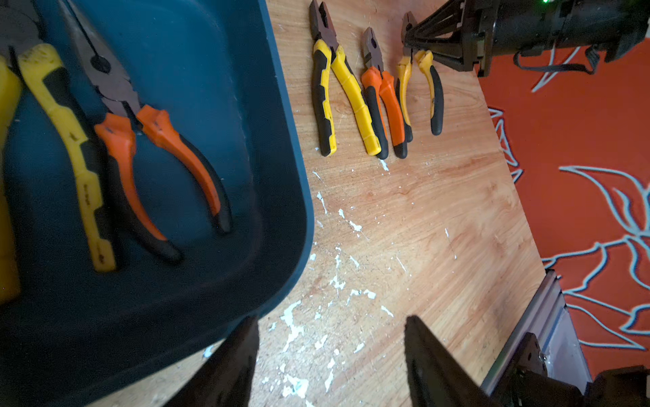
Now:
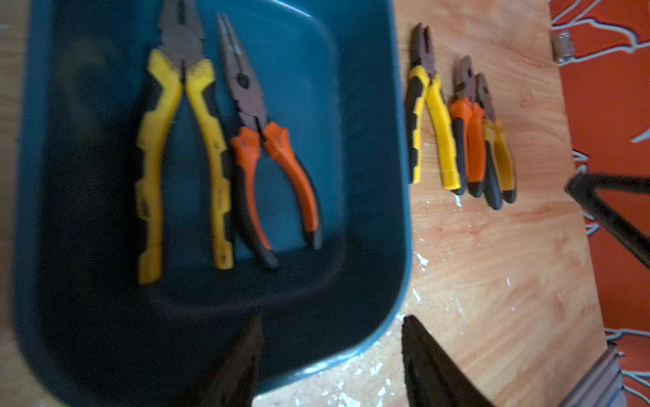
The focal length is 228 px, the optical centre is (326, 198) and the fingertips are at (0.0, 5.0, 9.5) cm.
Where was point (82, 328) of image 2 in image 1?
out of view
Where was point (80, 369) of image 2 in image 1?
out of view
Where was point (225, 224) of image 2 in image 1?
[98, 220]
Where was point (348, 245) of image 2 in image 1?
[263, 224]
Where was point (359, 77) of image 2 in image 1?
[244, 50]
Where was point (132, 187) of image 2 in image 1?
out of view
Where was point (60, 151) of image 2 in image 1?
out of view
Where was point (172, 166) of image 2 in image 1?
[21, 169]
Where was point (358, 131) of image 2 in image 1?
[252, 106]
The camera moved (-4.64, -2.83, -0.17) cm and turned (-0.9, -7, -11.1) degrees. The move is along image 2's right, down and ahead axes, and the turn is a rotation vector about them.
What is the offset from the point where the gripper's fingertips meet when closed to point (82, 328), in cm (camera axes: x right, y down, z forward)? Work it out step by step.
Match in image 1: out of view, so can't triangulate
Depth by eye ~ 8.6 cm
Right of the camera ~ -9.3 cm
Down from the camera ~ 4.6 cm
Offset = (right, down, depth) - fingertips = (-9.3, 4.6, 8.6) - (0.0, 5.0, 9.5) = (-9.3, -0.4, -0.9) cm
Between the fingers? no
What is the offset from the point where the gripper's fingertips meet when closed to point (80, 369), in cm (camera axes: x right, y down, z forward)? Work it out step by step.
Match in image 1: out of view, so can't triangulate
Depth by eye ~ 7.8 cm
Right of the camera ~ -8.5 cm
Down from the camera ~ 5.5 cm
Offset = (right, down, depth) - fingertips = (-8.5, 5.5, 7.8) - (0.0, 5.0, 9.5) = (-8.5, 0.5, -1.7) cm
Between the fingers? no
